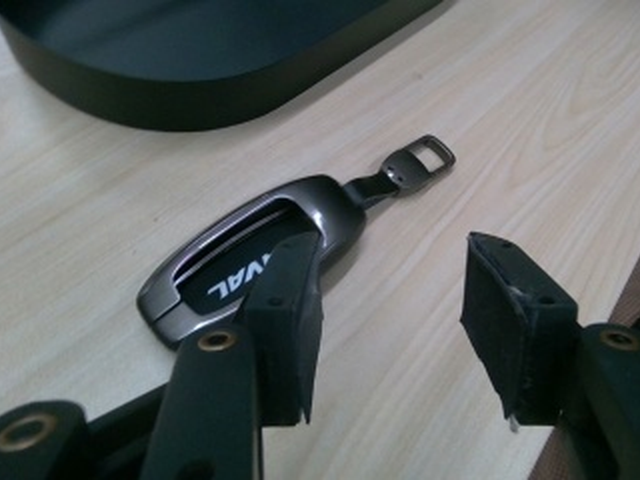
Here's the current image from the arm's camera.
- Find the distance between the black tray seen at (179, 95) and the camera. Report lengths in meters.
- 0.177 meters.
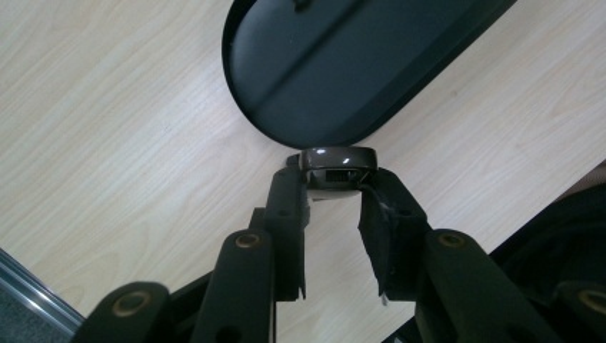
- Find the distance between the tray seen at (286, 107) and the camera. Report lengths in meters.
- 0.274 meters.
